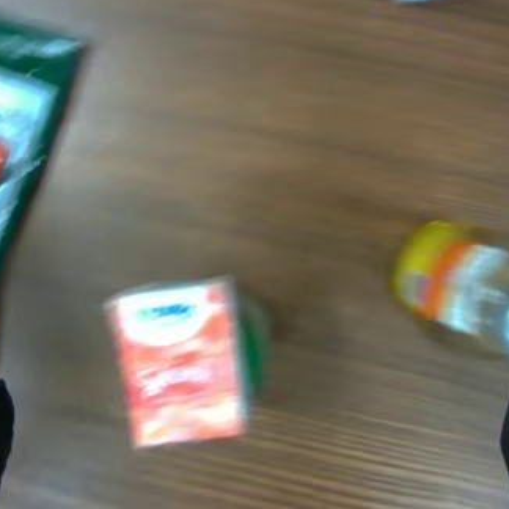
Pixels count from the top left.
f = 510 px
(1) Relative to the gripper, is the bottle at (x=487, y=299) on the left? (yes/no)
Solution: No.
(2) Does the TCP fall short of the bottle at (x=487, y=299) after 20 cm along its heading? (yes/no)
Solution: No.
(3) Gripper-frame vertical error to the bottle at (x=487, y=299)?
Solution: Down 3.6 cm.
